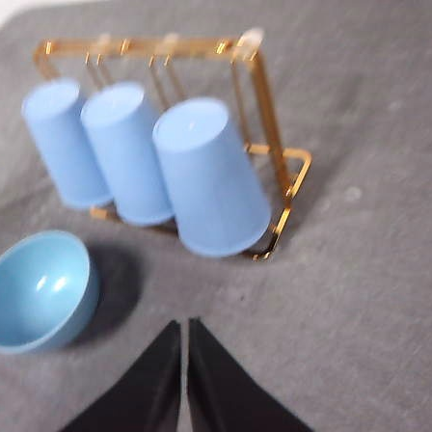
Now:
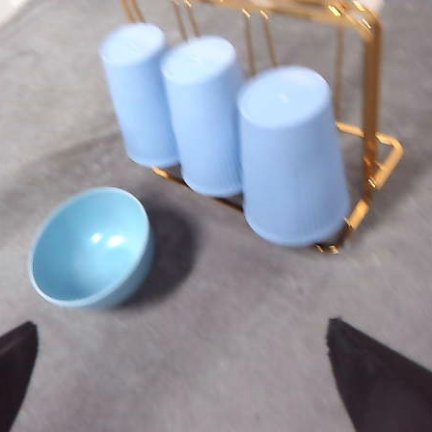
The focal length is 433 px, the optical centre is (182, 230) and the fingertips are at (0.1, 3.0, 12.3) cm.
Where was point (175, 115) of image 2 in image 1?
[101, 155]
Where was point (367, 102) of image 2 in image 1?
[265, 120]
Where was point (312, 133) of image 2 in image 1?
[220, 151]
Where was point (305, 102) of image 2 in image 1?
[209, 126]
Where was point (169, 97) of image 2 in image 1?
[92, 141]
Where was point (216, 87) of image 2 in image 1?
[133, 125]
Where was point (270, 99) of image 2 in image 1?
[179, 128]
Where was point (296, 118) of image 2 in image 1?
[203, 140]
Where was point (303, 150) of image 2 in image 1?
[215, 167]
